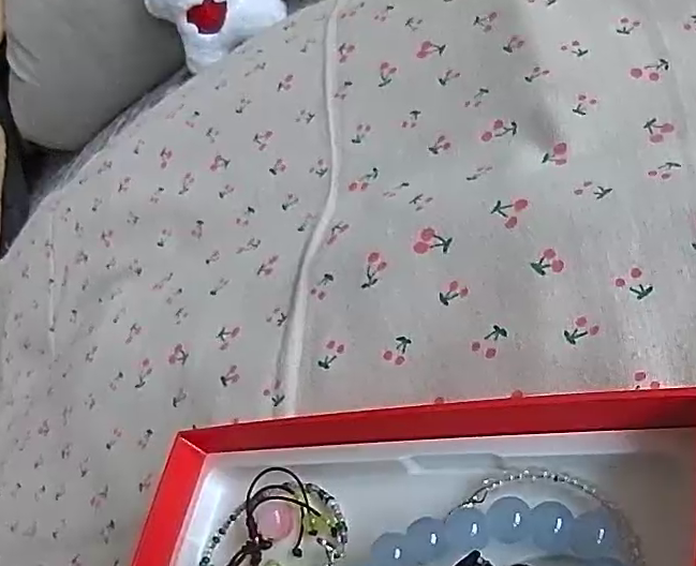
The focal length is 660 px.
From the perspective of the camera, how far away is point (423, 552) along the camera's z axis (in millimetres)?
156

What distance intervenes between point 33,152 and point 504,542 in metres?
1.056

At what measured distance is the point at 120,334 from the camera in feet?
1.383

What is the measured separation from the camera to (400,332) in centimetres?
26.8

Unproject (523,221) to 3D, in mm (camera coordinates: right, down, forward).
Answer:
(67, -26, 252)

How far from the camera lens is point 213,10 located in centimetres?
60.7

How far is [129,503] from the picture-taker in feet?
1.012

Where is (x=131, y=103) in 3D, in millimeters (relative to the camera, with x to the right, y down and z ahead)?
(-282, -248, 817)

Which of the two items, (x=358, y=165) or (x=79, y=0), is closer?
(x=358, y=165)

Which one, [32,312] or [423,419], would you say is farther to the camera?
[32,312]

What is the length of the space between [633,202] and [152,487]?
249 mm

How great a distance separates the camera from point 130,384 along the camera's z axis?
378mm

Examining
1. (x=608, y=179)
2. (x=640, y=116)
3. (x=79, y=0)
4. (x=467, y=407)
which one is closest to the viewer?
(x=467, y=407)

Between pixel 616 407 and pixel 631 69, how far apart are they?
208 mm

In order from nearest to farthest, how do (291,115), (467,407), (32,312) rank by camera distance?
(467,407)
(291,115)
(32,312)

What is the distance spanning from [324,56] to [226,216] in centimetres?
12.3

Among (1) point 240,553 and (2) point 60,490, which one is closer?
(1) point 240,553

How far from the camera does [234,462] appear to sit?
22.6 centimetres

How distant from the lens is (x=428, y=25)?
14.83 inches

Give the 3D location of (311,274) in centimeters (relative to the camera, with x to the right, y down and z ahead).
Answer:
(-1.8, -0.4, 32.2)

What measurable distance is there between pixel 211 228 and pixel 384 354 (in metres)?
0.202

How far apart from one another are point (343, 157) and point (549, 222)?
16.5cm

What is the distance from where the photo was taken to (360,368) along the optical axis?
27.1cm
